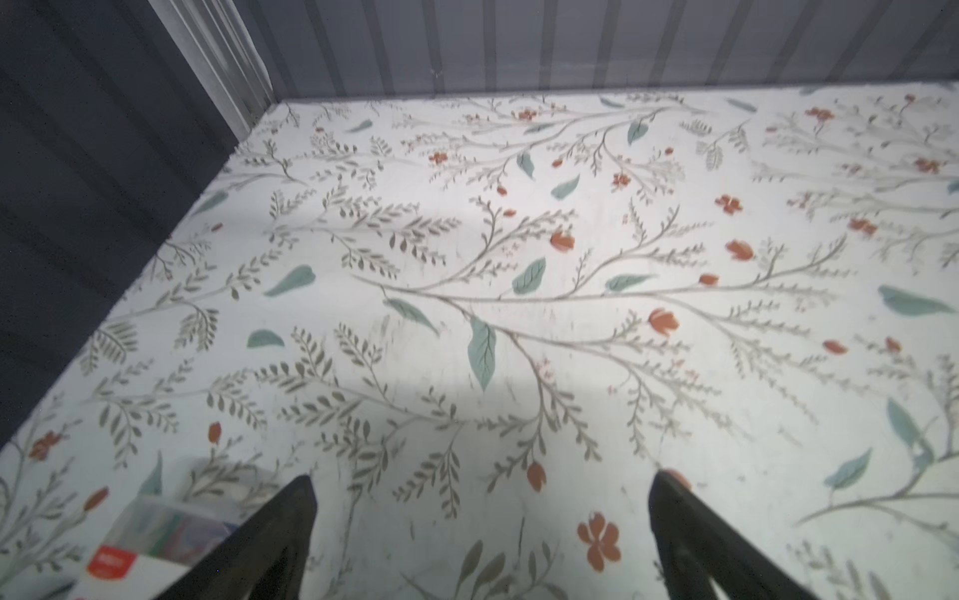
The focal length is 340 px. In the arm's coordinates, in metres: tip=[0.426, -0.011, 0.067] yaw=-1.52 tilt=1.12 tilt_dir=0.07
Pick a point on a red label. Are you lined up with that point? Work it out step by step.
Red label: at (112, 563)
Where the gripper would land if lowered straight down: (487, 516)
Offset right in the image: about -0.128 m
Offset up in the image: about -0.015 m
Image right, in the arm's axes = (cos(yaw), sin(yaw)) = (cos(-1.52), sin(-1.52)) = (0.051, -0.999)
Image up, in the arm's axes = (-sin(yaw), cos(yaw)) = (0.999, 0.051)
Move = offset right * image right + offset up * image up = -0.128 * (0.051, -0.999) + (-0.015) * (0.999, 0.051) = (-0.022, 0.127) m
New position = tip + move = (0.426, -0.011) + (-0.022, 0.127) = (0.404, 0.116) m
Length of the move = sqrt((-0.022)^2 + 0.127^2) = 0.129 m
Lined up (within 0.02 m)? 0.129 >= 0.02, so no
